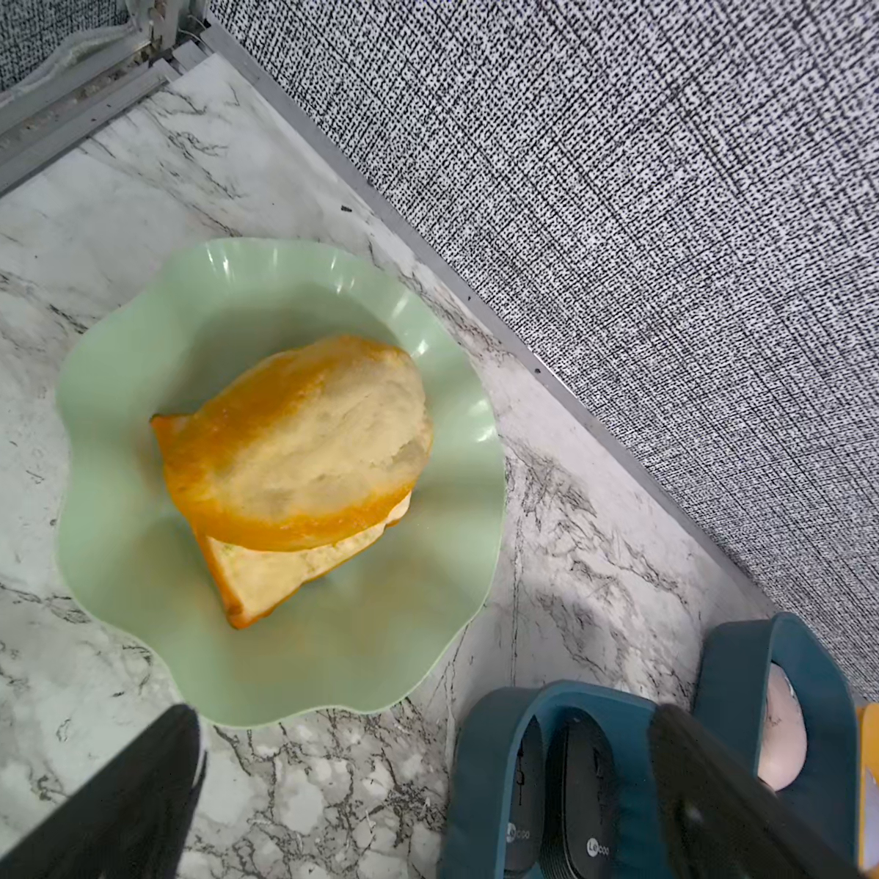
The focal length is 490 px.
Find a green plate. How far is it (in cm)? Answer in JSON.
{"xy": [240, 298], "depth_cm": 25.4}
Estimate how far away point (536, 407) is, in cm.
42.0
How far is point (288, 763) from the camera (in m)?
0.258
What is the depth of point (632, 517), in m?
0.454
